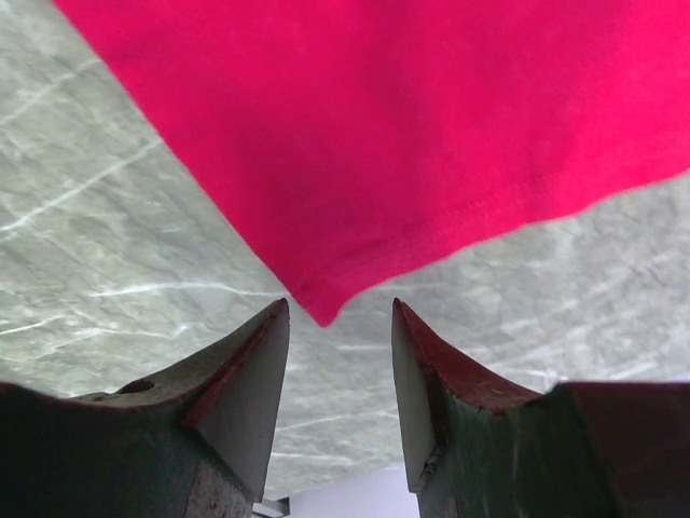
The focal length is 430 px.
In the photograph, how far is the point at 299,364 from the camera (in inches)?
7.99

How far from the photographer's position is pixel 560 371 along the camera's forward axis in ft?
0.867

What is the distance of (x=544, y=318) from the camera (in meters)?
0.213

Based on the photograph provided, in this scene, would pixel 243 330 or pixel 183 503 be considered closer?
pixel 183 503

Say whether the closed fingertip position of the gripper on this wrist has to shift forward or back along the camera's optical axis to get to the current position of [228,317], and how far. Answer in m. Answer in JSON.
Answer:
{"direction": "forward", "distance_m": 0.019}

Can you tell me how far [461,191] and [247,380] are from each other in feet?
0.296

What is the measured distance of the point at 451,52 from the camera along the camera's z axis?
0.351 feet

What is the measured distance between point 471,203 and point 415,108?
0.044 metres

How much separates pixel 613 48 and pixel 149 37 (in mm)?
117

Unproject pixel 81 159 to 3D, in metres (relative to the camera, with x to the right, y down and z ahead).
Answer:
(-0.072, -0.026, 0.110)

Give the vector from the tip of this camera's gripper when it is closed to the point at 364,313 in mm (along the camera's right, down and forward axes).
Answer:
(10, 6, 34)

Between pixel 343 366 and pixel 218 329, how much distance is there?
0.068 meters

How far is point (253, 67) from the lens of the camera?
10.1cm

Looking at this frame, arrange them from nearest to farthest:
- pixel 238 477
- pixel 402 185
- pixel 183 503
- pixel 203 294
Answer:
pixel 183 503 → pixel 238 477 → pixel 402 185 → pixel 203 294

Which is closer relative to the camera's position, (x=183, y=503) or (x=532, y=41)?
(x=183, y=503)

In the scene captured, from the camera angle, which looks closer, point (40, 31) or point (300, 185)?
point (40, 31)

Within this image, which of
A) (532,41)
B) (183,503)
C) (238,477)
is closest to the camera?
(183,503)

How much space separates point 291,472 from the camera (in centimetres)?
31.3

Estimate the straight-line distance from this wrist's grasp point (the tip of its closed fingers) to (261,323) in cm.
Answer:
3.7

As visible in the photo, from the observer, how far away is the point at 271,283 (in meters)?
0.158

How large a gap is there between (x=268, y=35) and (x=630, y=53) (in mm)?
98

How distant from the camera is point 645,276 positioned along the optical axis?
20.1 centimetres

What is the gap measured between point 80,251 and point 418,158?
0.110 m

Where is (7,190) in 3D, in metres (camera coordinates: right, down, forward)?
(-0.094, -0.018, 0.113)

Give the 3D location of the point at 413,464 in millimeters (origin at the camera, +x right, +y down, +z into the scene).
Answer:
(13, 45, 92)

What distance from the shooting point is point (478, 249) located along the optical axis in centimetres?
16.5

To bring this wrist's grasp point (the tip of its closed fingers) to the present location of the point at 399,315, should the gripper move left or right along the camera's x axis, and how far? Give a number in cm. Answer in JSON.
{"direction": "right", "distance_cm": 1.9}
